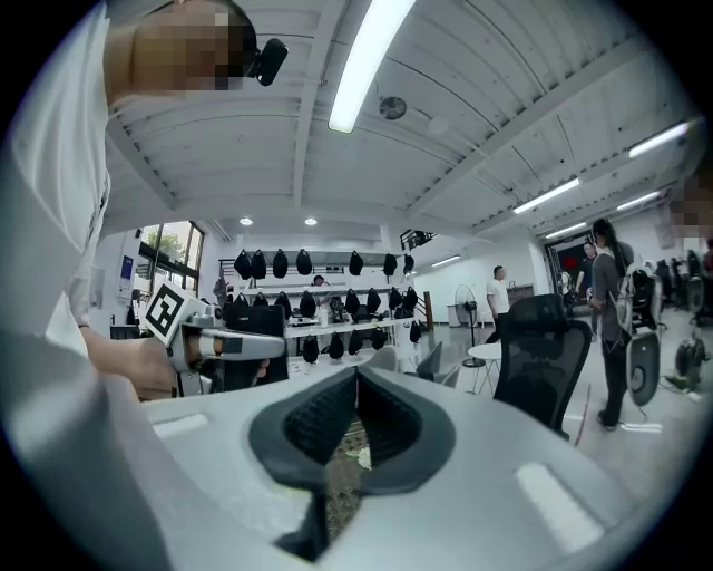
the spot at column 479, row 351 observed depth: 133.3 centimetres
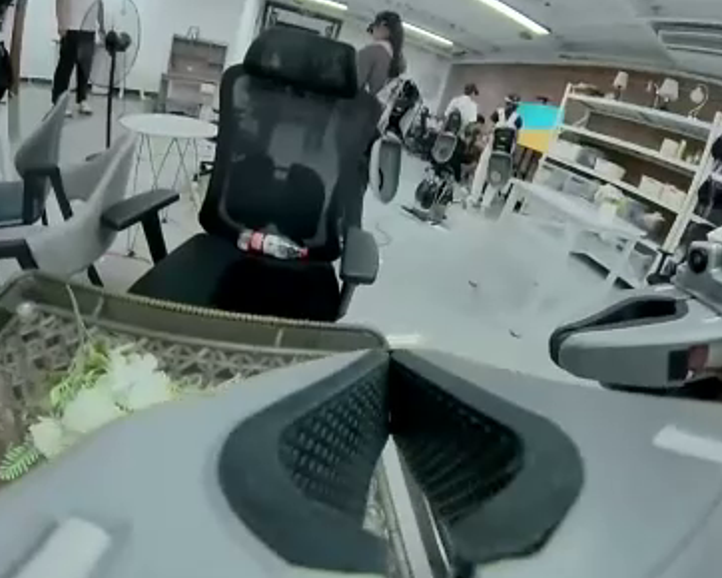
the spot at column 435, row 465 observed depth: 8.9 centimetres
